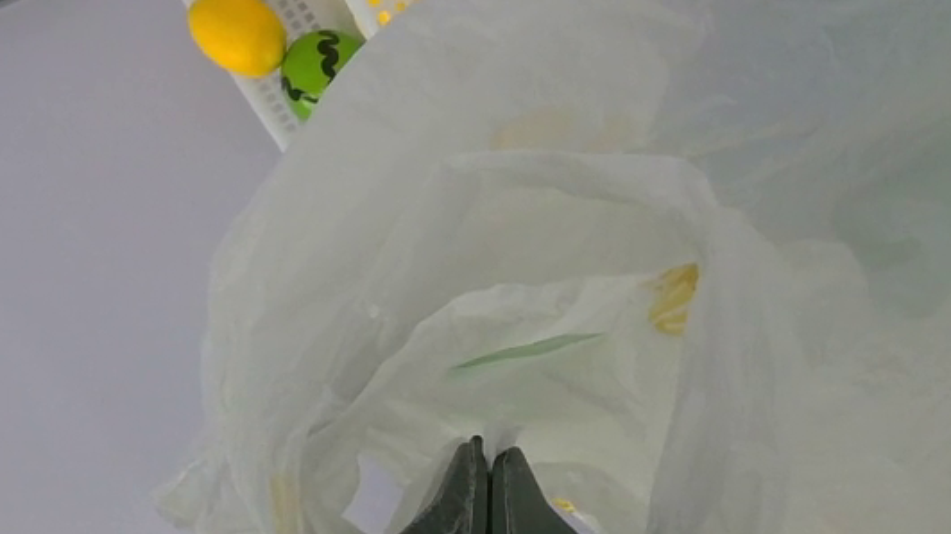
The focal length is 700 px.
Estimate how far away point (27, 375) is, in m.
0.660
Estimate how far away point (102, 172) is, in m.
0.676
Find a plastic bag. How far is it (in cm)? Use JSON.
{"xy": [824, 117], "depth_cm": 22.8}
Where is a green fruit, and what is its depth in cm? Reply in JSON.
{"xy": [316, 58], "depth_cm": 57.8}
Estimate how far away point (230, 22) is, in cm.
56.8
